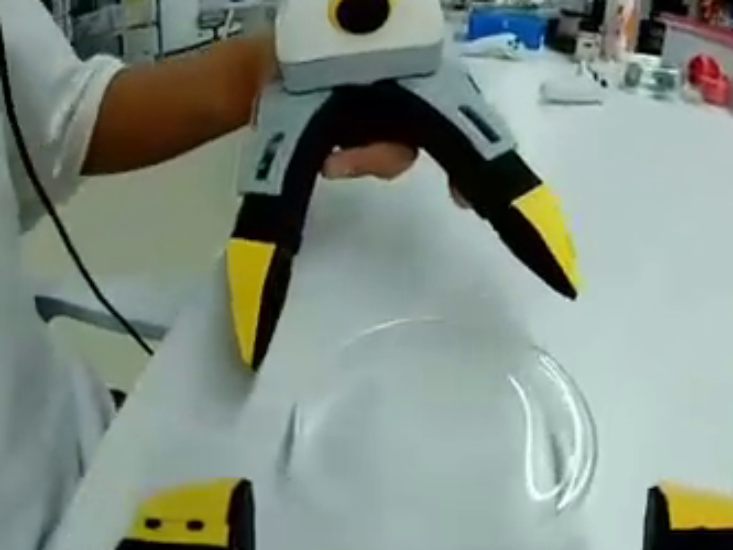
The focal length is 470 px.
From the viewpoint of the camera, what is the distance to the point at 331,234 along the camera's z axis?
0.282 meters

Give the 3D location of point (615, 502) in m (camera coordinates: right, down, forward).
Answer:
(0.083, 0.081, 0.131)

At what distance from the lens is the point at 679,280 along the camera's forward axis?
0.762 ft

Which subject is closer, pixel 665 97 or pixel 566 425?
pixel 566 425

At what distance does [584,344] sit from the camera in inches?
7.75

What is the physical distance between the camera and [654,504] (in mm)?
84

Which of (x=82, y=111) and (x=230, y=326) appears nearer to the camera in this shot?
(x=230, y=326)

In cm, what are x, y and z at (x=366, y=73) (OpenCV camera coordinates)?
(-0.3, -9.1, 19.7)

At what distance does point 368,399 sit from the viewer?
180 mm

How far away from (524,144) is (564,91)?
0.216 metres

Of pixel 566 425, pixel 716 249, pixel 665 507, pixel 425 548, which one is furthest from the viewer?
pixel 716 249

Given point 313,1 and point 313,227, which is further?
point 313,227

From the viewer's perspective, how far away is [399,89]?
0.204m

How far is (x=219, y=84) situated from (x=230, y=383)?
18.7cm

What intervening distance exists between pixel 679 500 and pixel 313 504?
11.2 cm

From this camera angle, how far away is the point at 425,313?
0.724ft

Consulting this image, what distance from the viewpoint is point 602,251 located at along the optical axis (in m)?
0.259

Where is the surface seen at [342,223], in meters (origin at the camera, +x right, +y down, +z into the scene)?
(-0.016, -0.033, 0.293)

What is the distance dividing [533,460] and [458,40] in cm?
112.1

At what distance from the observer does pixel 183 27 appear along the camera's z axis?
4.952 meters

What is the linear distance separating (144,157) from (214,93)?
7.3 centimetres

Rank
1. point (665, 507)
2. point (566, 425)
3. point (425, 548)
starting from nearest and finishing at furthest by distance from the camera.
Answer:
point (665, 507) < point (425, 548) < point (566, 425)

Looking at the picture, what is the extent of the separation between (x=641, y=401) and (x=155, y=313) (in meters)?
0.380
